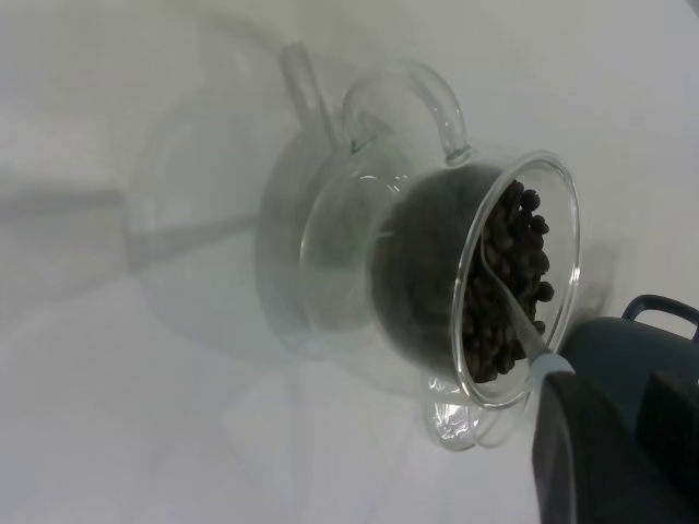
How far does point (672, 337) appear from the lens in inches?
17.88

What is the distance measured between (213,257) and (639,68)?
39.6 centimetres

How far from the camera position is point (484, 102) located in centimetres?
34.3

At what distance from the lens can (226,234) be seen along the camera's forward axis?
0.233 metres

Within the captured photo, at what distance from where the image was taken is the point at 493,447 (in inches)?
16.79

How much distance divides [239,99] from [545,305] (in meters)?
0.134

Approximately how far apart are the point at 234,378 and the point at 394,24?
6.20 inches

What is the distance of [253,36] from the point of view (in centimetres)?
22.5

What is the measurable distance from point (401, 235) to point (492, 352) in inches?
2.02

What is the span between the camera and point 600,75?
0.446m

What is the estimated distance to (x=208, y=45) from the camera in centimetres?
21.3

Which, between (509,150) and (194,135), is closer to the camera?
(194,135)

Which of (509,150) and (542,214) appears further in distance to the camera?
(509,150)

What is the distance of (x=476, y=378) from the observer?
226 mm

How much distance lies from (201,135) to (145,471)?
11.4 cm

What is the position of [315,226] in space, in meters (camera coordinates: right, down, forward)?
(-0.017, -0.017, 0.265)

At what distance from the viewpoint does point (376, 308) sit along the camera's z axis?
23.2 cm

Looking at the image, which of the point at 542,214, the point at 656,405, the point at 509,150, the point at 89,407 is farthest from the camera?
the point at 509,150

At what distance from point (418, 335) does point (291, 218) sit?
2.88 inches

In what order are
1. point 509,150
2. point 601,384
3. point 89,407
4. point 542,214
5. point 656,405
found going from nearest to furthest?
point 656,405
point 89,407
point 542,214
point 509,150
point 601,384

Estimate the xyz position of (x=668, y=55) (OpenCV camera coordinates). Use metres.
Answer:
(0.250, -0.172, 0.541)

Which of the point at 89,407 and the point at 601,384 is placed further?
the point at 601,384

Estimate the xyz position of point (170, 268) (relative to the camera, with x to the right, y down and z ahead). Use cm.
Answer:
(-6.1, -0.1, 21.9)
